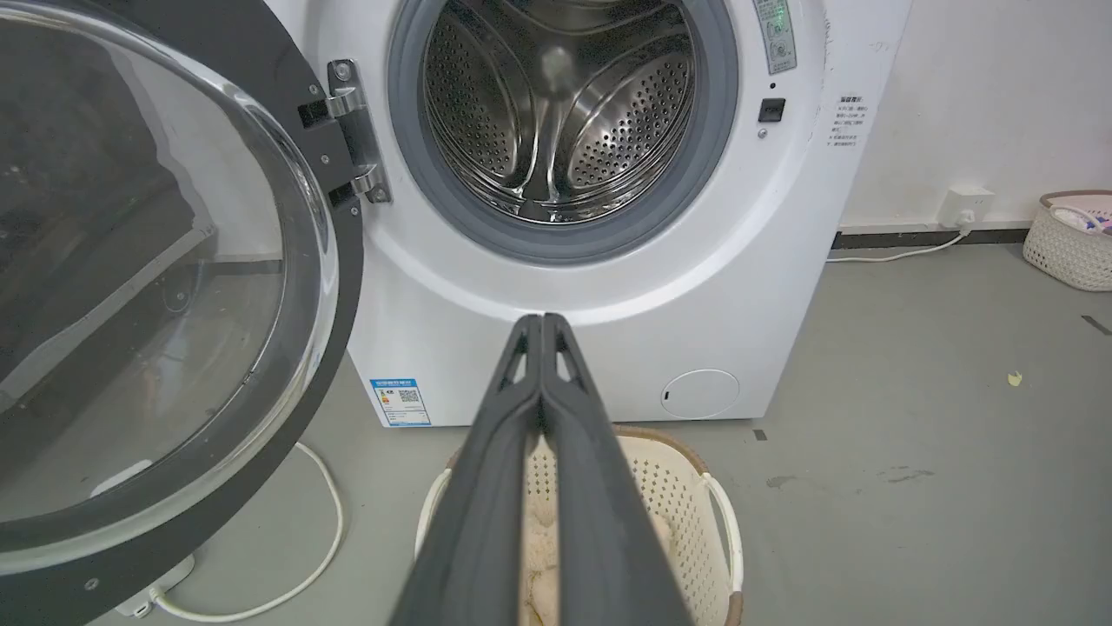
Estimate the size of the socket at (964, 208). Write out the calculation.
Physical span: about 9.7 cm
Opposite edges: (957, 227), (973, 186)
Span in the image = sqrt((973 - 957)^2 + (227 - 186)^2) = 44 px
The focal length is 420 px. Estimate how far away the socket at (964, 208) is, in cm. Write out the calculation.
Depth = focal length * physical span / span in the image = 420 * 9.7 / 44 = 92.6 cm
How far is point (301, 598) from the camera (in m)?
0.514
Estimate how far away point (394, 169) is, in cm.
44.9
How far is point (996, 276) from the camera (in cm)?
92.9
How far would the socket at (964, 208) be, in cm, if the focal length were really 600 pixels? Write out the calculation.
Depth = focal length * physical span / span in the image = 600 * 9.7 / 44 = 132.3 cm
